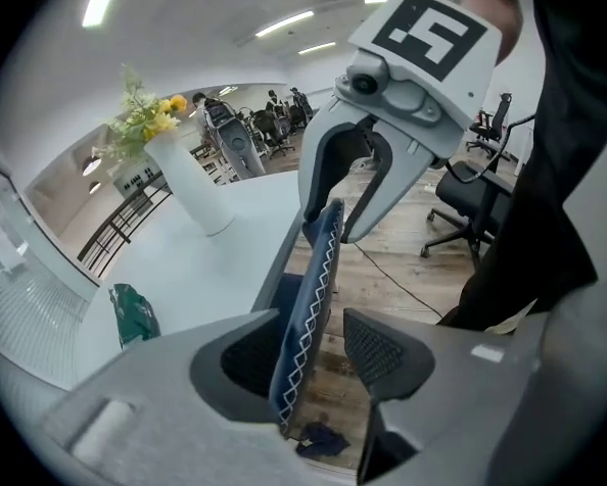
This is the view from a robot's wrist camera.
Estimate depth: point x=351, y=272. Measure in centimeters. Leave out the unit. 102.8
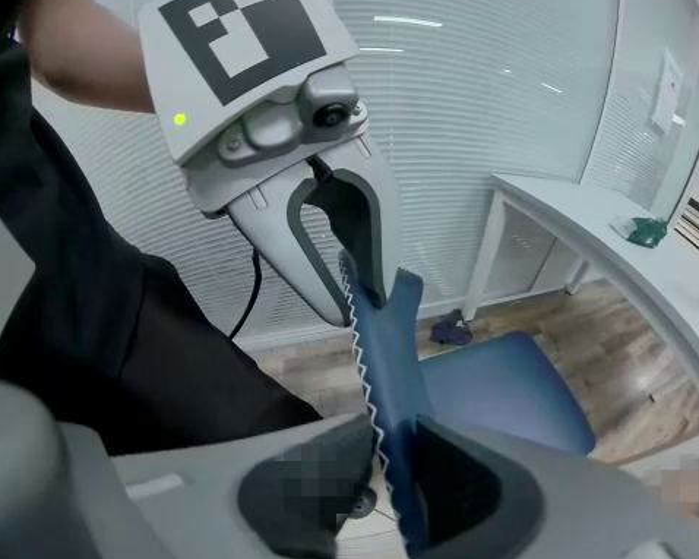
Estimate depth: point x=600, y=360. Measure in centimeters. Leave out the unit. 70.4
